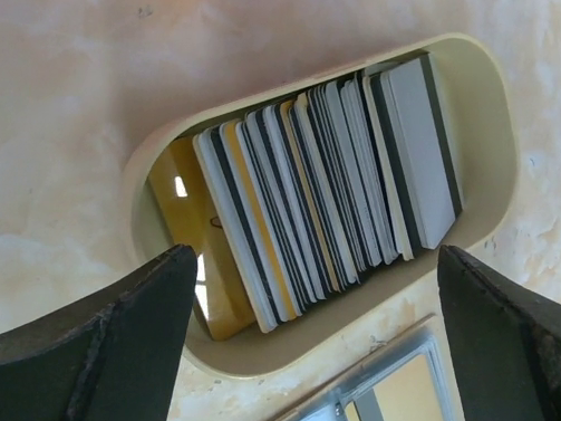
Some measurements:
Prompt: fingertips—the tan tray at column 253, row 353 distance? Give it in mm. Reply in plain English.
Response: The tan tray at column 253, row 353 sits 67 mm from the gripper's fingertips.

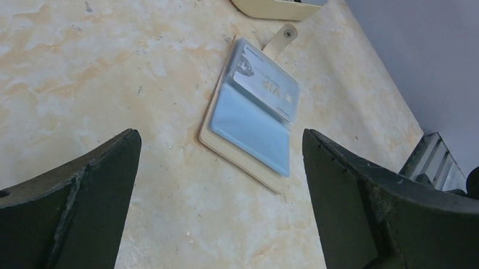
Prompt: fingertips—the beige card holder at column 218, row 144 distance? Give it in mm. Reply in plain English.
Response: The beige card holder at column 218, row 144 sits 131 mm from the gripper's fingertips.

